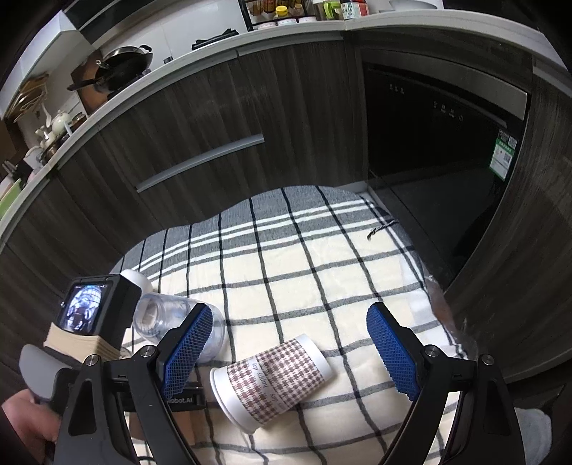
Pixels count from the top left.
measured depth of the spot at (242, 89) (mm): 592
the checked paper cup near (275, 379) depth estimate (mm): 151
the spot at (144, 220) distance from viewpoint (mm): 889
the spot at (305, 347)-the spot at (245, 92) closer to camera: spot at (305, 347)
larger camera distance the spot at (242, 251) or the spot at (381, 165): spot at (381, 165)
